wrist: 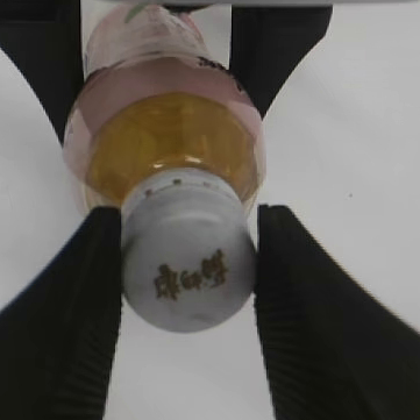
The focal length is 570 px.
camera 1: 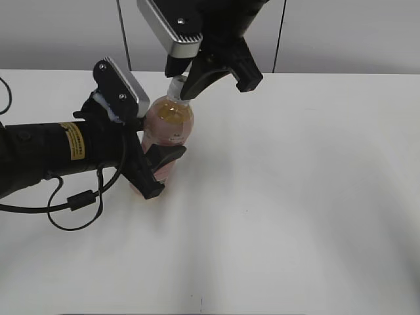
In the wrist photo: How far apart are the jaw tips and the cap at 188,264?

About 9 mm from the cap at 188,264.

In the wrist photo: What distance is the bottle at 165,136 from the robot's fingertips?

Something like 28 mm.

